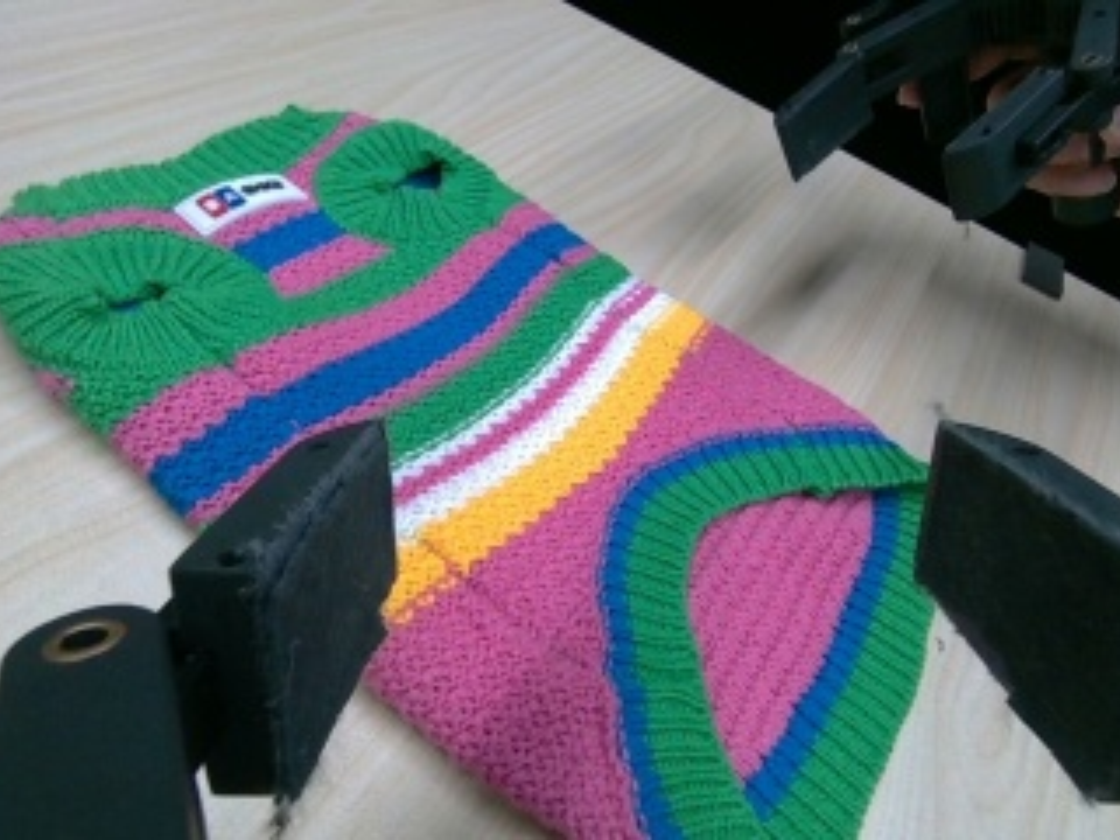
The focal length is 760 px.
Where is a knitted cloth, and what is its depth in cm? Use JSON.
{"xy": [649, 652], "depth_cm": 16.9}
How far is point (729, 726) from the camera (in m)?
0.168
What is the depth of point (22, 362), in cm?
18.4
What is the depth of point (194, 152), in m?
0.241
